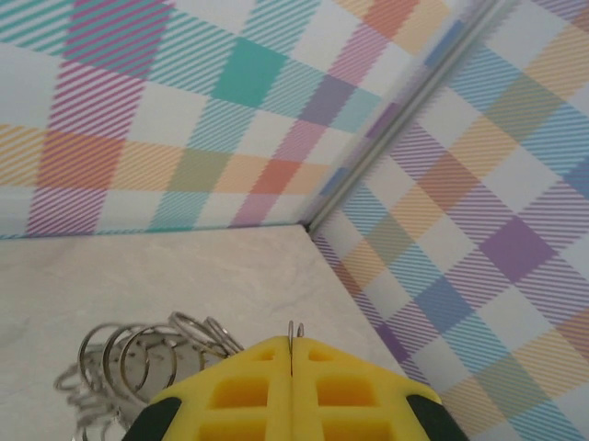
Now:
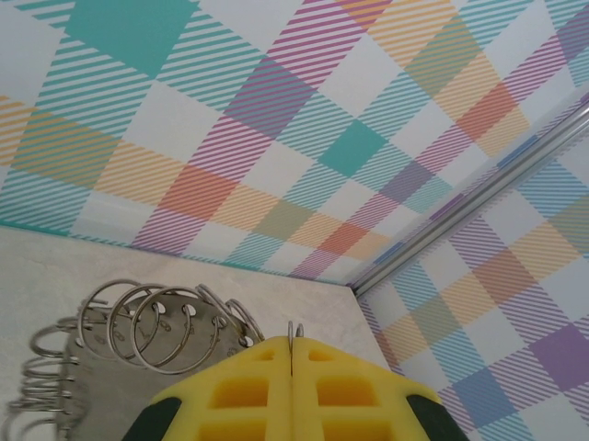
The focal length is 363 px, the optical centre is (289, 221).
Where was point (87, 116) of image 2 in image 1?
out of view
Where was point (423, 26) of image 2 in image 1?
out of view
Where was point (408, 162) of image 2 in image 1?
[320, 77]
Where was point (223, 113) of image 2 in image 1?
[62, 58]
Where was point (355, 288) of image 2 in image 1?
[307, 224]
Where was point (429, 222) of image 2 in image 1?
[366, 141]
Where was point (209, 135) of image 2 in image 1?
[58, 89]
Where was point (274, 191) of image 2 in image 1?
[173, 141]
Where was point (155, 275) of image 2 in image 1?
[60, 261]
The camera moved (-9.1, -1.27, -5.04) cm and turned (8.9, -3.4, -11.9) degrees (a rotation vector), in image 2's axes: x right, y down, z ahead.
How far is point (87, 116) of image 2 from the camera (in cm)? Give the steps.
In image 1: out of view, so can't triangulate
Estimated depth: about 39.1 cm
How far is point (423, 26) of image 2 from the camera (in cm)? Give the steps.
In image 1: out of view, so can't triangulate
Estimated depth: about 44.4 cm
